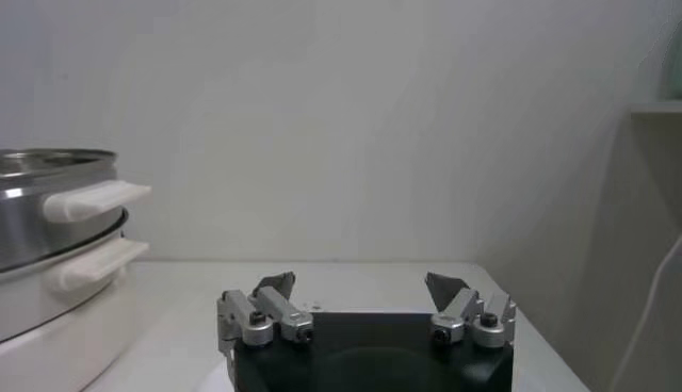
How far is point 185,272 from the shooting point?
1.958 feet

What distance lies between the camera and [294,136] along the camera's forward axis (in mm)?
586

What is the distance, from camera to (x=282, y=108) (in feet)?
1.889

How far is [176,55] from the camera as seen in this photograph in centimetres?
56.5

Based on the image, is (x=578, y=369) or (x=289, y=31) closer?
(x=289, y=31)

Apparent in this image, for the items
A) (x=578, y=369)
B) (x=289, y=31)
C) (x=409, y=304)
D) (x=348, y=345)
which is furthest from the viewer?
(x=578, y=369)

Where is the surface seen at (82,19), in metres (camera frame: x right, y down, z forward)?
(-0.424, -0.287, 0.559)

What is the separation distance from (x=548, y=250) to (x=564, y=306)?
12.3 cm

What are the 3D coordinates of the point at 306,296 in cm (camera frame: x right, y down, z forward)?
(-5.8, 14.8, 52.0)

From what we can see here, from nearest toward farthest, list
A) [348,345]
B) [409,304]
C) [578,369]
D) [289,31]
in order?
[348,345]
[409,304]
[289,31]
[578,369]

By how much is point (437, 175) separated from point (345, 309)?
273mm

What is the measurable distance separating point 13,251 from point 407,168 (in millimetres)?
498

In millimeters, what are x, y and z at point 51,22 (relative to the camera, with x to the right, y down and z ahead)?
(-476, -283, 563)

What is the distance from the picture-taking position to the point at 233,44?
557mm

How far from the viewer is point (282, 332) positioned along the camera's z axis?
14.8cm

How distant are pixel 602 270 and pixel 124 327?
77.0 cm

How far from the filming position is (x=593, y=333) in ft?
2.212

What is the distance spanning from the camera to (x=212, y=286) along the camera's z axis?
1.809ft

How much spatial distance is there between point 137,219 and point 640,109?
2.850ft

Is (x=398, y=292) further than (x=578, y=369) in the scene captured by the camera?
No

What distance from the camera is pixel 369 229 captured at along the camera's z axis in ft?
2.045

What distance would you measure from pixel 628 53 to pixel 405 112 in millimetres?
361

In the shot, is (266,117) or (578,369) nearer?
(266,117)
